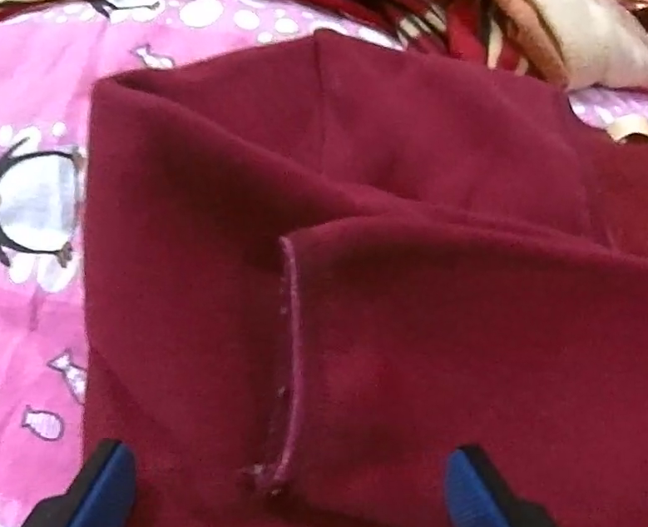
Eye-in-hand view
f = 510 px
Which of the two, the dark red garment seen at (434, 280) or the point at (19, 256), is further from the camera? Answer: The point at (19, 256).
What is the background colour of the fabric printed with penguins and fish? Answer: Pink
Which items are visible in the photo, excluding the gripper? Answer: A garment, a printed sheet and other fabrics
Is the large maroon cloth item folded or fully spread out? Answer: Folded
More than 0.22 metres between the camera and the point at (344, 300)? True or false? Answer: False.
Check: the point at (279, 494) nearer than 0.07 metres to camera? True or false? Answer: False.
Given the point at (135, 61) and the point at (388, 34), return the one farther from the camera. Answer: The point at (388, 34).
